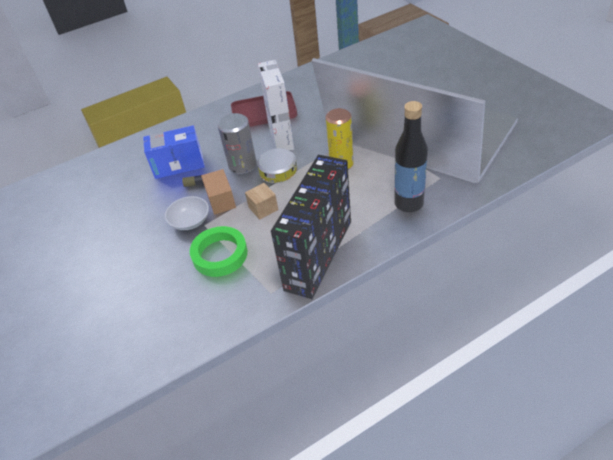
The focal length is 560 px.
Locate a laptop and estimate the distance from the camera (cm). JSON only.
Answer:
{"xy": [440, 119], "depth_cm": 105.4}

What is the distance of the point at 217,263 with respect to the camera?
1.040 m

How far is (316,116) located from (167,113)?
161.9cm

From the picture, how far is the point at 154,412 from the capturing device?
1839 mm

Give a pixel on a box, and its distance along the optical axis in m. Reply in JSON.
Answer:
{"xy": [276, 104], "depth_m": 1.198}

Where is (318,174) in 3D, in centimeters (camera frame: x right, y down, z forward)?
(2.1, -9.7, 97.6)

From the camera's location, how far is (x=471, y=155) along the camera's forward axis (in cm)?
108.9

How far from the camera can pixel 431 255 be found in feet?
7.153

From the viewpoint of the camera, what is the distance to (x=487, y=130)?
4.099ft

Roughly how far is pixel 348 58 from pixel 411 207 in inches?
24.63

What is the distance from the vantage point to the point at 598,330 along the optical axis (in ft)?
3.167

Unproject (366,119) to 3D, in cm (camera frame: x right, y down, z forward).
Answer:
(12.8, -23.3, 118.0)

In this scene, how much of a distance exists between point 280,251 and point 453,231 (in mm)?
379

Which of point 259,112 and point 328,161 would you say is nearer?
point 328,161

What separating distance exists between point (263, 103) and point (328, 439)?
0.966 m

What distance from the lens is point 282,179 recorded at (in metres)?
1.204

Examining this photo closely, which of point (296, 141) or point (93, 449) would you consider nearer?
point (296, 141)

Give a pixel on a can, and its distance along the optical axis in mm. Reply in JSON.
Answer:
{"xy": [276, 165], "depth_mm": 1201}

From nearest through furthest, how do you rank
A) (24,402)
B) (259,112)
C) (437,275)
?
1. (24,402)
2. (259,112)
3. (437,275)

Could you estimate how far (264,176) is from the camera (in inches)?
47.62
